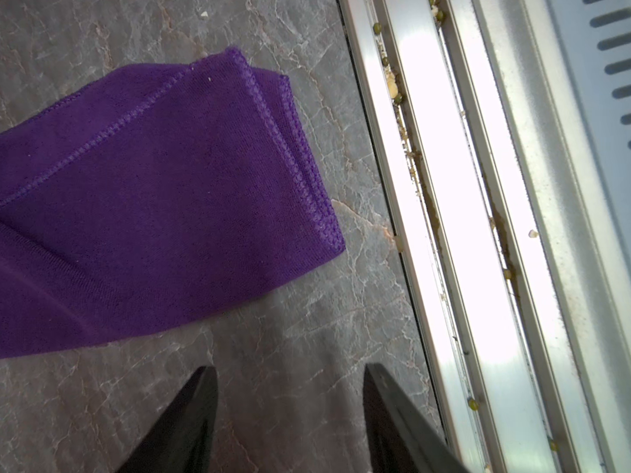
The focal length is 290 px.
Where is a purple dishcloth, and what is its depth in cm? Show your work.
Location: (144, 207)
Edges: (51, 106), (131, 336)
Apparent span = sqrt((131 - 51)**2 + (336 - 106)**2) = 244 px
True span ~ 14.9 cm
Depth = focal length * true span / apparent span = 290 * 14.9 / 244 = 17.7 cm
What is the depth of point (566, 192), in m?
0.14
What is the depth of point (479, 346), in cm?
14.1
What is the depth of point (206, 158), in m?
0.17
